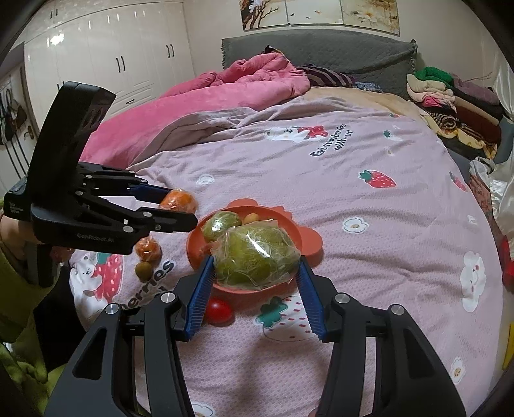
When the plate and the red tomato are compared by distance to the camera, the closer is the red tomato.
From the camera's viewpoint, the closer of the small brown-green fruit near x=144, y=271 and the pink duvet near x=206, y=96 is the small brown-green fruit.
The distance from the small brown-green fruit near x=144, y=271 to the plate near x=310, y=244 is 22 centimeters.
To grasp the wrapped green fruit near x=257, y=257, the gripper must open about 5 centimeters.
